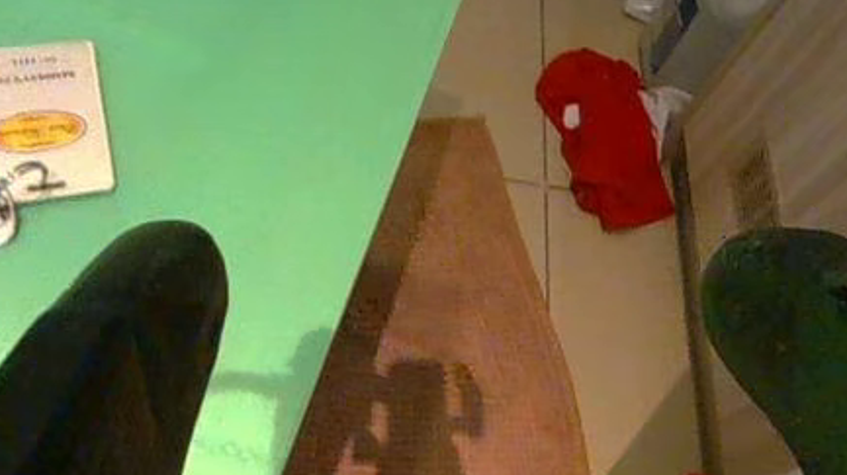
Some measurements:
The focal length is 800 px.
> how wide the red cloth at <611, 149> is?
11.4 cm
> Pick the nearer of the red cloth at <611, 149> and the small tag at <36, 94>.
the small tag
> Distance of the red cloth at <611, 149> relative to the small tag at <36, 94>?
75.5 cm
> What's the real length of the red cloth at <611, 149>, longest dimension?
23.8 cm
